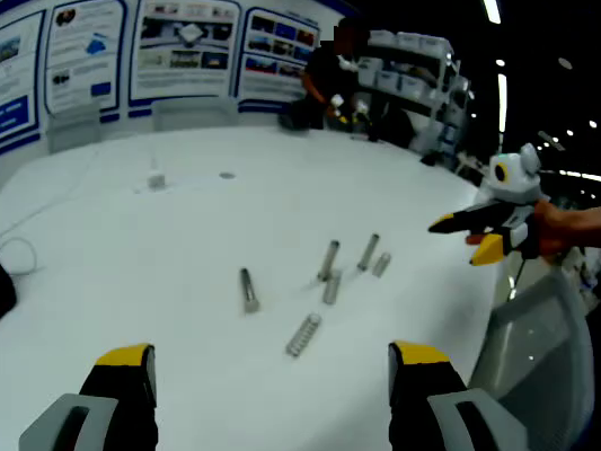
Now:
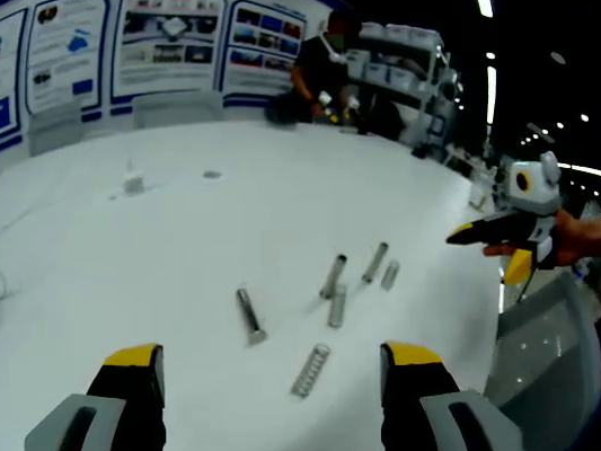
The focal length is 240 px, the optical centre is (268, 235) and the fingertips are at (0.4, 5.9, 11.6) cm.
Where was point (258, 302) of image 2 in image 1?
[258, 280]
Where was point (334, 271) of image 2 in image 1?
[328, 255]
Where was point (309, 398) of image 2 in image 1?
[301, 359]
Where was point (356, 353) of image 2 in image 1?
[347, 326]
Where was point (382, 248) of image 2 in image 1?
[374, 239]
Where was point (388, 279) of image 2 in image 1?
[380, 267]
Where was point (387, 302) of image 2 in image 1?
[379, 287]
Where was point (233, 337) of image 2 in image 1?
[236, 307]
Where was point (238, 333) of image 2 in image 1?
[237, 304]
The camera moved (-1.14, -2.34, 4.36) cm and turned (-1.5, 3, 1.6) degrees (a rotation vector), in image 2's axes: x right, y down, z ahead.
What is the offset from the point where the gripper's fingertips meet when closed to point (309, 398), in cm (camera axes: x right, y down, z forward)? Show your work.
In image 1: (301, 359)
Lens distortion: too large to triangulate
Estimated depth ≈ 16.4 cm
Right of the camera ≈ 3.4 cm
Down from the camera ≈ 13.5 cm
From the fingertips = (right, down, depth) − fingertips = (3.4, 13.5, 16.4) − (0.4, 5.9, 11.6) = (3.0, 7.6, 4.8) cm
Between the fingers? no
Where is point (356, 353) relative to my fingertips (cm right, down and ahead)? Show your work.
In image 1: (347, 326)
Lens distortion: too large to triangulate
Estimated depth ≈ 20.3 cm
Right of the camera ≈ 8.7 cm
Down from the camera ≈ 11.5 cm
From the fingertips = (right, down, depth) − fingertips = (8.7, 11.5, 20.3) − (0.4, 5.9, 11.6) = (8.3, 5.6, 8.7) cm
Between the fingers? no
